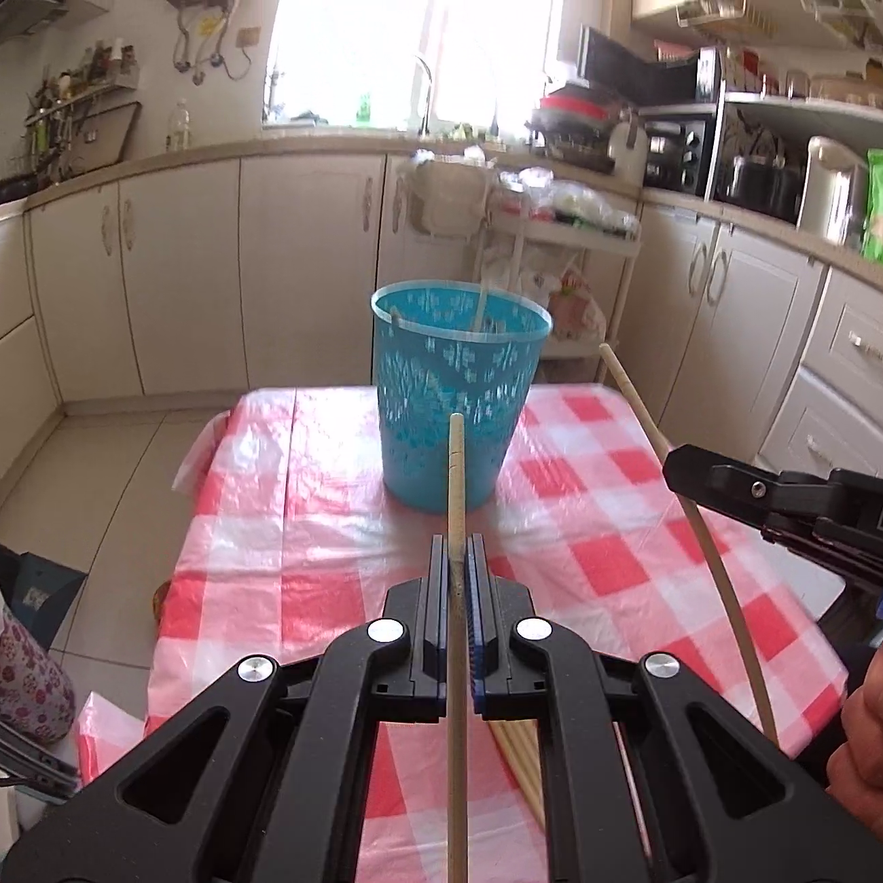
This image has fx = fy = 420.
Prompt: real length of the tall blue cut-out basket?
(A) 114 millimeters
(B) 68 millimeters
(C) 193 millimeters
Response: (C)

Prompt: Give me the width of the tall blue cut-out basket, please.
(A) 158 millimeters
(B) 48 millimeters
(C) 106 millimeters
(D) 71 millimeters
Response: (C)

